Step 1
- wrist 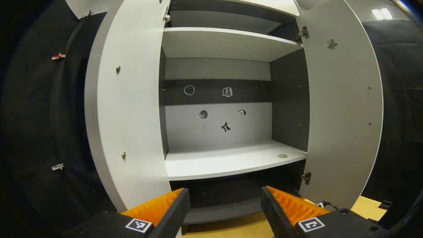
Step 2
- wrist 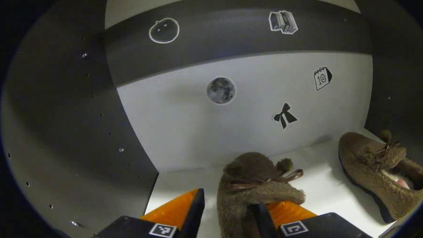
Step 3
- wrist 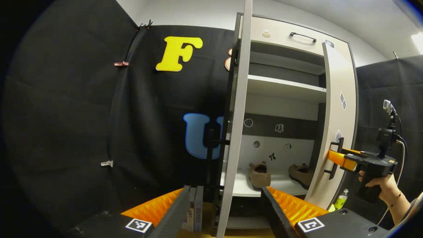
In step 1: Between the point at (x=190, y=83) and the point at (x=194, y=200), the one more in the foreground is the point at (x=194, y=200).
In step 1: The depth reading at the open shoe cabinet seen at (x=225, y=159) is 476 millimeters.
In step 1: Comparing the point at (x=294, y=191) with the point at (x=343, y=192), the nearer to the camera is the point at (x=343, y=192).
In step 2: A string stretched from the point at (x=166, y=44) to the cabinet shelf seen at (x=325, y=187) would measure 327 millimeters.
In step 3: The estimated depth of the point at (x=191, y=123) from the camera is 942 millimeters.
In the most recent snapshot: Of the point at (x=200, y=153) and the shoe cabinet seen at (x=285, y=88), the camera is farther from the point at (x=200, y=153).
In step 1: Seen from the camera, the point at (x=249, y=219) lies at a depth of 478 millimeters.
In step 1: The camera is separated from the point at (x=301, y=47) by 409 millimeters.
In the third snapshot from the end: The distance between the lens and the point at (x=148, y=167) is 225 millimeters.
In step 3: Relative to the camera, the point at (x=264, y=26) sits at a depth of 462 millimeters.
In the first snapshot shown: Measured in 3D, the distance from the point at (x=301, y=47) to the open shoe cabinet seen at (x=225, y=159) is 525 millimeters.
